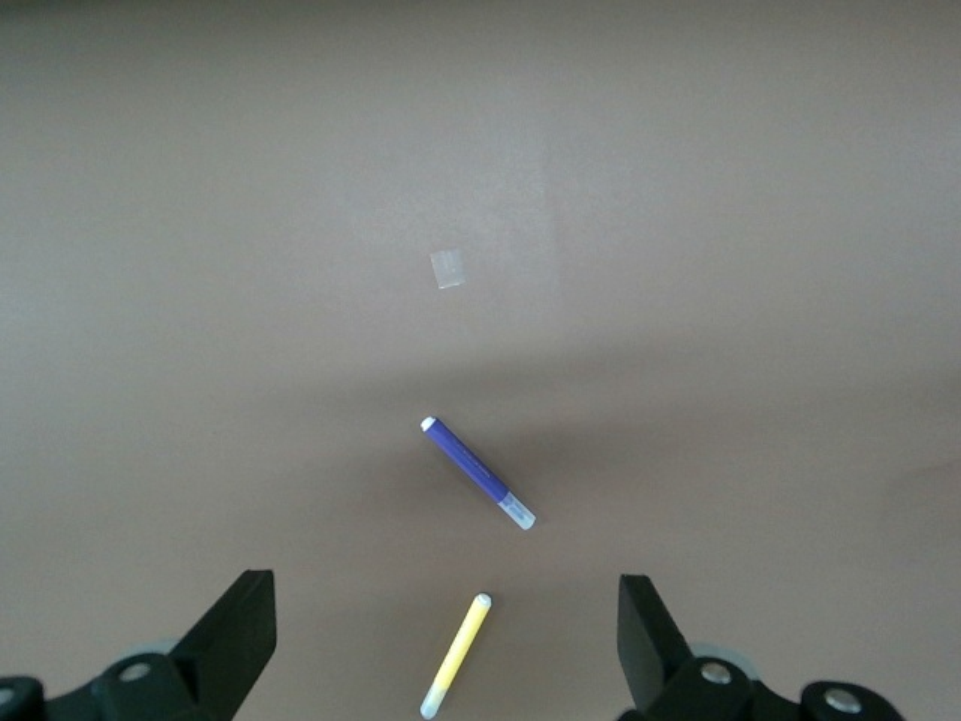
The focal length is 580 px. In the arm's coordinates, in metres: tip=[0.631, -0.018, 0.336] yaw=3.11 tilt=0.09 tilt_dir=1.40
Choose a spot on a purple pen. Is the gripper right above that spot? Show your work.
Purple pen: at (431, 427)
Spot straight below the gripper: (478, 370)
Offset right in the picture: about -0.040 m
Offset up in the picture: about -0.048 m
Picture right, in the arm's axes = (cos(yaw), sin(yaw)) = (cos(3.11), sin(3.11)) = (-1.000, 0.032)
Picture up, in the arm's axes = (-sin(yaw), cos(yaw)) = (-0.032, -1.000)
Move = offset right * picture right + offset up * picture up = -0.040 * (-1.000, 0.032) + (-0.048) * (-0.032, -1.000) = (0.042, 0.047) m
New position = tip + move = (0.631, -0.018) + (0.042, 0.047) = (0.673, 0.029) m
Distance to move = sqrt(0.042^2 + 0.047^2) = 0.063 m
Lined up (within 0.02 m)? 0.063 >= 0.02, so no
